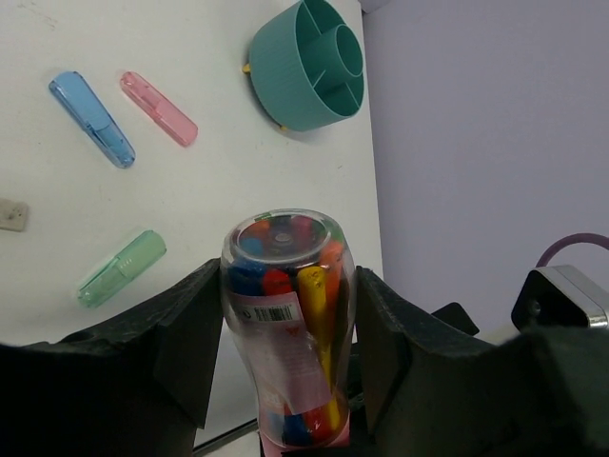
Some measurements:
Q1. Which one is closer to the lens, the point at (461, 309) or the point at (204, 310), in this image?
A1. the point at (204, 310)

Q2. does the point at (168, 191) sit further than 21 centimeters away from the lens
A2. yes

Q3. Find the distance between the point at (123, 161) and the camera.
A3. roughly 32.9 centimeters

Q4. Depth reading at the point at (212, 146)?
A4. roughly 41.9 centimeters

